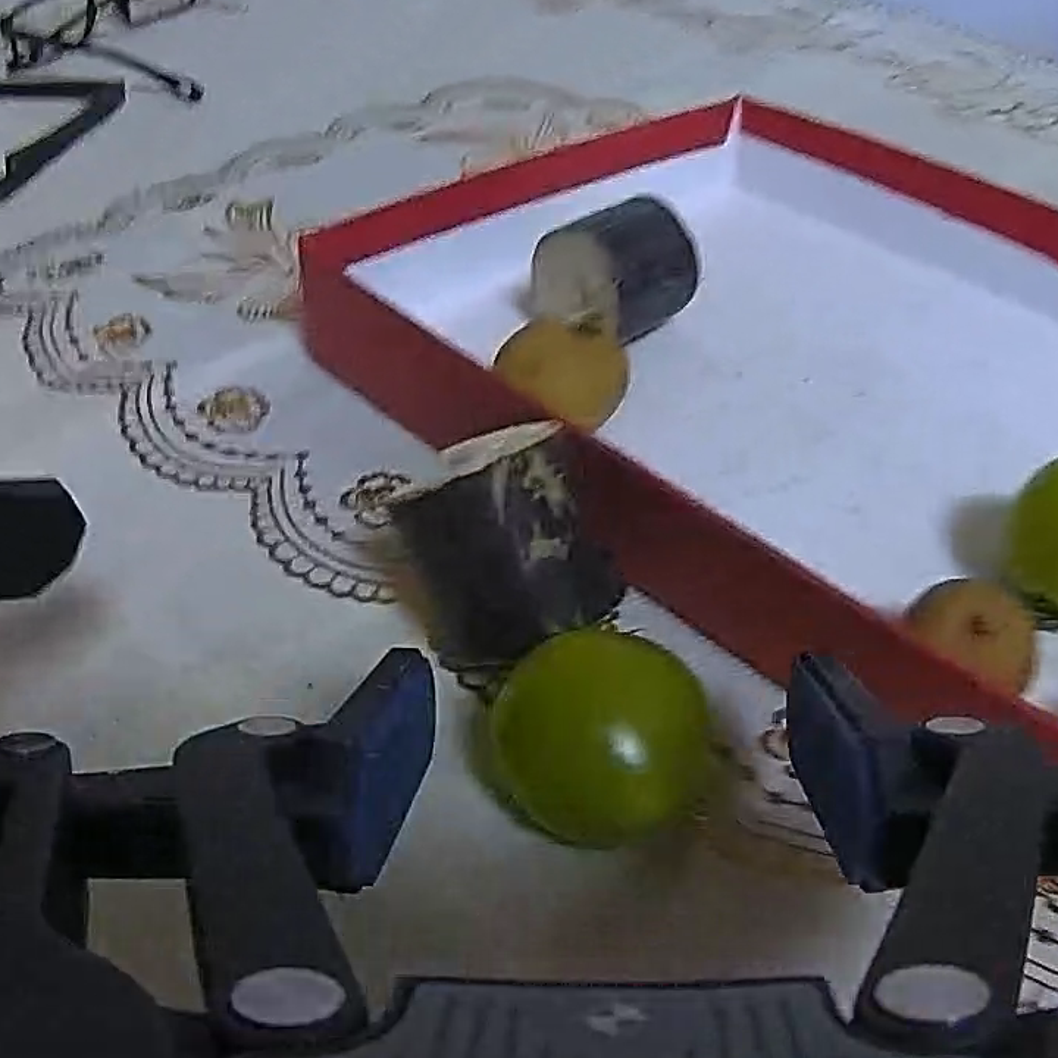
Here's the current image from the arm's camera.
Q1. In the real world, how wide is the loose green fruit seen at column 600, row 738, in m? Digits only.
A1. 0.036

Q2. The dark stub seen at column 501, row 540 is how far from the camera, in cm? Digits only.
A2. 18.0

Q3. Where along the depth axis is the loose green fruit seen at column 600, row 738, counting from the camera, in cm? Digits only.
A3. 15.7

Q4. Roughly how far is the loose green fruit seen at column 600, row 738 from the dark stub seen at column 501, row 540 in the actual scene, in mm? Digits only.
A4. 39

